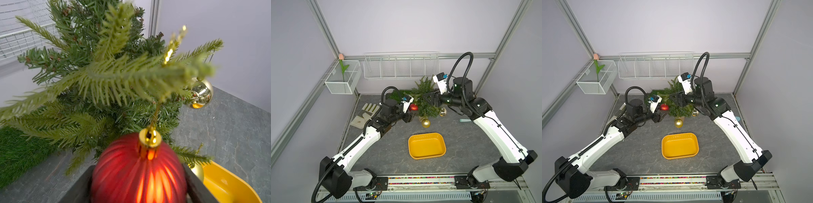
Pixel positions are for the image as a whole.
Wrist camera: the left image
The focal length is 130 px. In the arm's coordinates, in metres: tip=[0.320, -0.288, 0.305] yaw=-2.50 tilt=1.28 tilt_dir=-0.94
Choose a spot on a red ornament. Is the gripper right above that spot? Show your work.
Red ornament: at (139, 176)
Where the gripper would land: (135, 172)
Offset right in the image ≈ 0.001 m
Offset up in the image ≈ -0.013 m
Image right, in the arm's axes = (cos(yaw), sin(yaw)) = (cos(-2.50), sin(-2.50)) = (-0.801, -0.598)
Image up, in the arm's axes = (-sin(yaw), cos(yaw)) = (0.598, -0.801)
Move = offset right * image right + offset up * image up = 0.001 * (-0.801, -0.598) + (-0.013) * (0.598, -0.801) = (-0.009, 0.010) m
Goal = tip + move = (0.320, -0.288) + (-0.009, 0.010) = (0.311, -0.278) m
Distance to move = sqrt((-0.009)^2 + 0.010^2) = 0.013 m
Lined up (within 0.02 m)? 0.013 < 0.02, so yes
